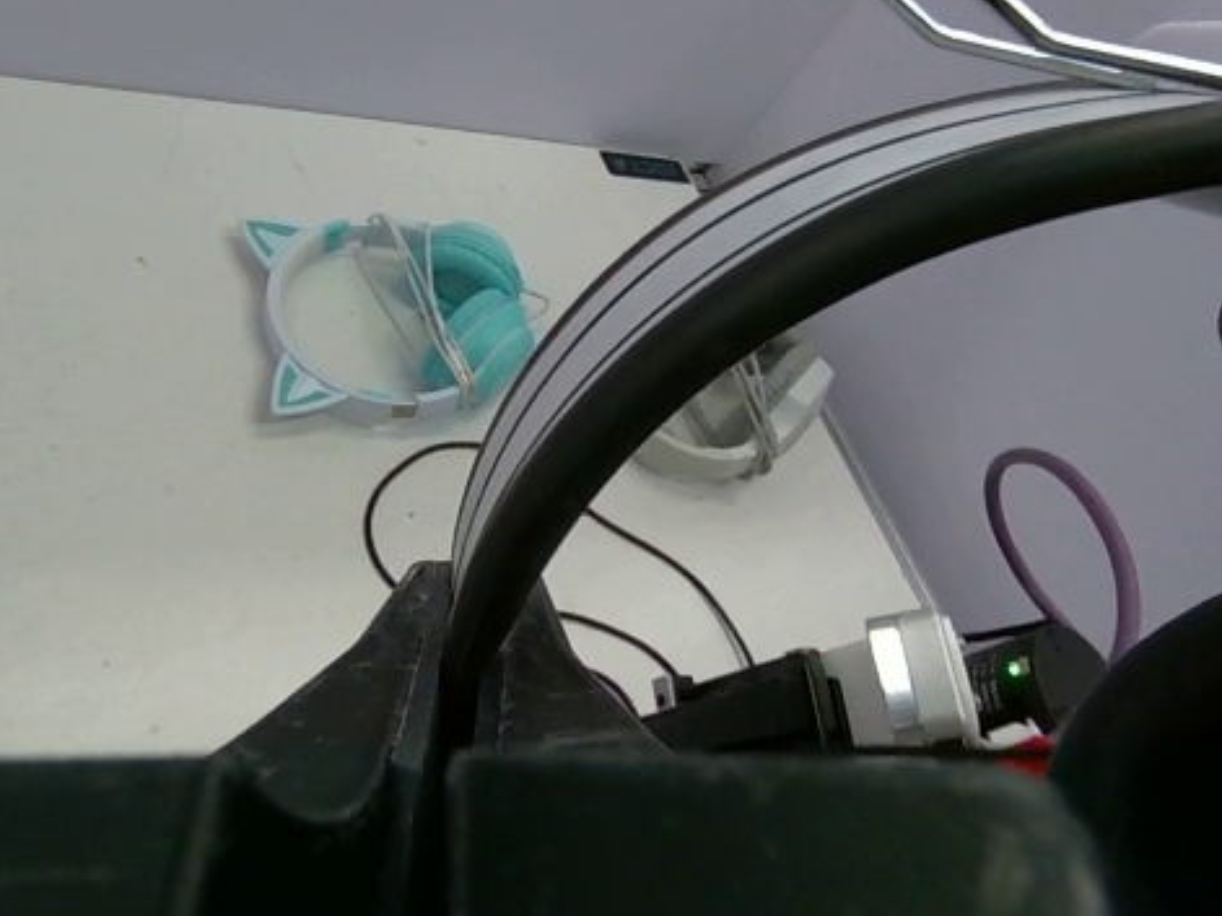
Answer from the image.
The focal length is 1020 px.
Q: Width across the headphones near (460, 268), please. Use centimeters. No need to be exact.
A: I'd estimate 19 cm.
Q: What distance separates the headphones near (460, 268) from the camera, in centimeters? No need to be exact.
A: Roughly 75 cm.
